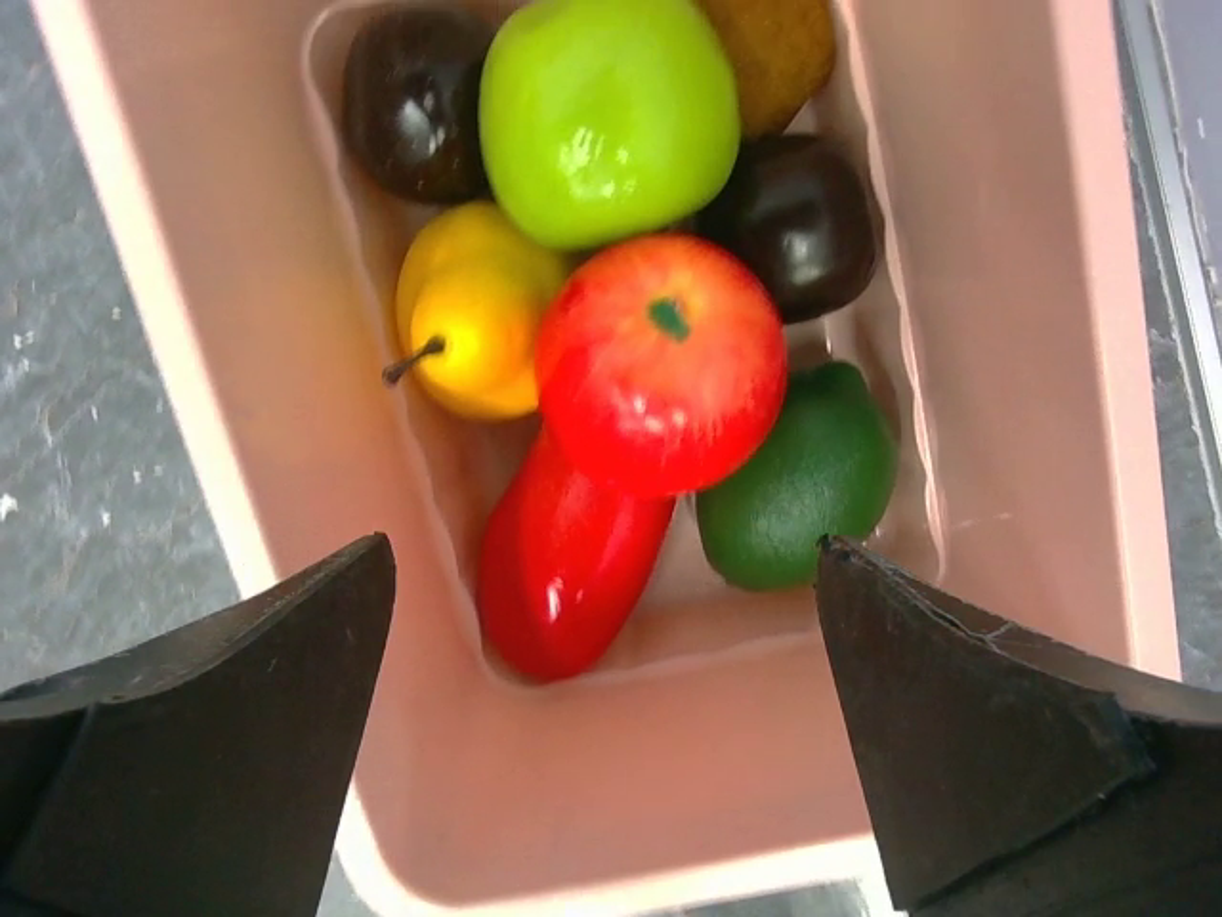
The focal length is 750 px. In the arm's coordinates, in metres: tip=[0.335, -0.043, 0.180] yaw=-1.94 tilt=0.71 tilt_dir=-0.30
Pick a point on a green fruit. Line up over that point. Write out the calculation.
Green fruit: pixel (821, 476)
Spot straight below the gripper: (616, 477)
Error right in the picture: about 0.068 m
Error up in the picture: about -0.006 m
Picture right, in the arm's axes = (cos(yaw), sin(yaw)) = (cos(-1.94), sin(-1.94)) = (-0.361, -0.933)
Picture up, in the arm's axes = (-sin(yaw), cos(yaw)) = (0.933, -0.361)
Move = error right * picture right + error up * picture up = 0.068 * (-0.361, -0.933) + (-0.006) * (0.933, -0.361) = (-0.030, -0.061) m
New position = tip + move = (0.335, -0.043) + (-0.030, -0.061) = (0.305, -0.104) m
Distance to move = sqrt((-0.030)^2 + (-0.061)^2) = 0.068 m
Lined up to begin with (within 0.02 m)? 0.068 >= 0.02, so no
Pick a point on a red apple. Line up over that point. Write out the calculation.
Red apple: pixel (659, 344)
Spot straight below the gripper: (616, 477)
Error right in the picture: about 0.012 m
Error up in the picture: about 0.038 m
Picture right, in the arm's axes = (cos(yaw), sin(yaw)) = (cos(-1.94), sin(-1.94)) = (-0.361, -0.933)
Picture up, in the arm's axes = (-sin(yaw), cos(yaw)) = (0.933, -0.361)
Move = error right * picture right + error up * picture up = 0.012 * (-0.361, -0.933) + 0.038 * (0.933, -0.361) = (0.031, -0.025) m
New position = tip + move = (0.335, -0.043) + (0.031, -0.025) = (0.366, -0.068) m
Distance to move = sqrt(0.031^2 + (-0.025)^2) = 0.040 m
Lined up to begin with (within 0.02 m)? 0.040 >= 0.02, so no
